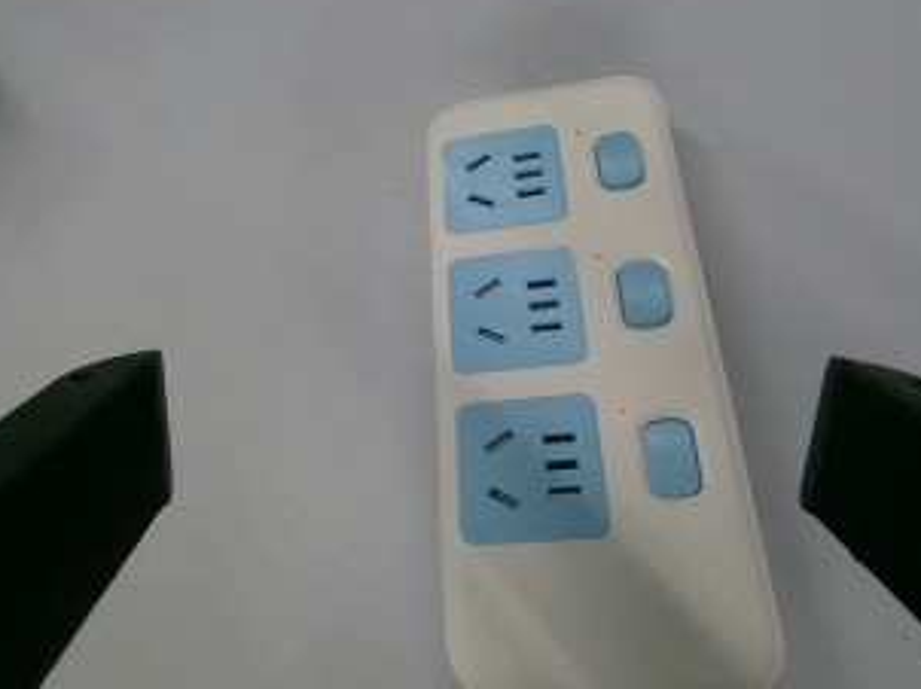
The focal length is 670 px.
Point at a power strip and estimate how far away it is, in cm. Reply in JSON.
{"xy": [608, 589], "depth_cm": 14.3}
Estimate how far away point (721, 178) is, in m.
0.208
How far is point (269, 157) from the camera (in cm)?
25.6
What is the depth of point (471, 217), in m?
0.189
